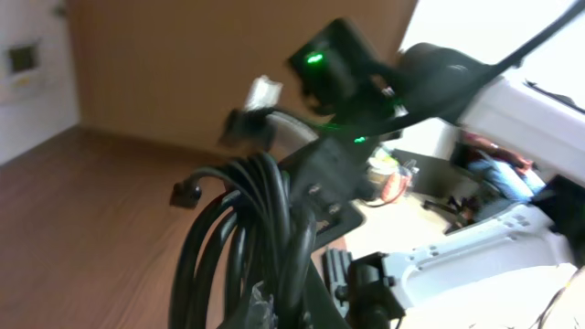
**Question:** Given pixel (x=491, y=68) and pixel (x=163, y=244), return the one farther from the camera.
**Answer:** pixel (x=163, y=244)

**Question:** Work out how far pixel (x=255, y=55) is from the camera's viewpoint.
**Answer:** 80.2 cm

**Question:** Between pixel (x=88, y=95) and pixel (x=394, y=245), how far is it?
**Answer:** 210.7 cm

**Question:** If I'm looking through this camera, how far away is pixel (x=394, y=245)?
**Answer:** 224.4 cm

**Question:** Tell me how far into the scene pixel (x=512, y=15) sits, measured from the camera.
**Answer:** 166.2 cm

**Question:** Pixel (x=88, y=95) closer than pixel (x=519, y=240)?
**Answer:** no

